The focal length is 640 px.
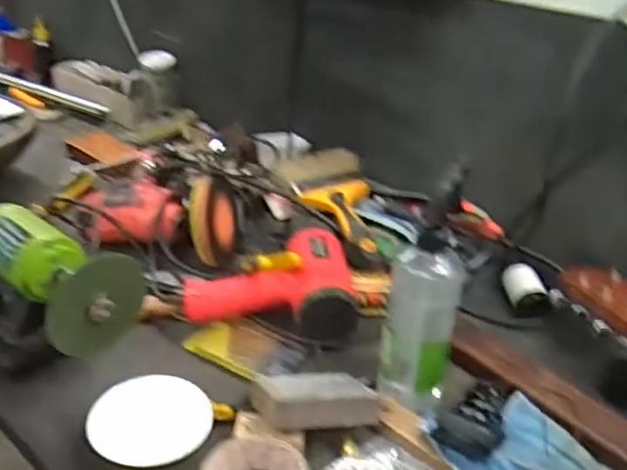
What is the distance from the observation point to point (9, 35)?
60.46 inches

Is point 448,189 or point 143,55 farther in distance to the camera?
point 143,55

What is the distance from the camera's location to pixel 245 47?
103.0cm

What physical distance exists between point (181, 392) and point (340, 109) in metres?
0.525

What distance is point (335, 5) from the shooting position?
2.925 feet

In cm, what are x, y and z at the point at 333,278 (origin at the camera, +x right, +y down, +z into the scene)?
(2.3, 5.0, 72.5)

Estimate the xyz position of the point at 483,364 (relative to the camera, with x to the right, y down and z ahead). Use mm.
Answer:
(176, 134, 662)

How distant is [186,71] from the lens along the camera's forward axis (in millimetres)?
1219

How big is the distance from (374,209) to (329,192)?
0.066 metres

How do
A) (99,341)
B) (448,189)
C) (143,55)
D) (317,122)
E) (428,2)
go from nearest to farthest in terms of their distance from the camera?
1. (448,189)
2. (99,341)
3. (428,2)
4. (317,122)
5. (143,55)

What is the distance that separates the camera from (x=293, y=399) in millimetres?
549

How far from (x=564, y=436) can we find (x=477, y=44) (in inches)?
20.89

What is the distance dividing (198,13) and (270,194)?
45.0cm

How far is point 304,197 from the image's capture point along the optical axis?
87.5cm

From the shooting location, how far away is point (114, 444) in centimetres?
54.4

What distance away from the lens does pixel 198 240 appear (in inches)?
30.78

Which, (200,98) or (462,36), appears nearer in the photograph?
(462,36)

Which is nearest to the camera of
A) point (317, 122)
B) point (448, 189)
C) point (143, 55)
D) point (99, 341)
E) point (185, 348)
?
point (448, 189)

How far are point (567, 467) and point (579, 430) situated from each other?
0.042m

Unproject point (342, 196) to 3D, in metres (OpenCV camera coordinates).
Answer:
(0.039, -0.052, 0.862)

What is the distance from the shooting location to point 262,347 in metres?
0.687

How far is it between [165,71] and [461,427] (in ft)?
2.998

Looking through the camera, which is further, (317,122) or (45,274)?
(317,122)
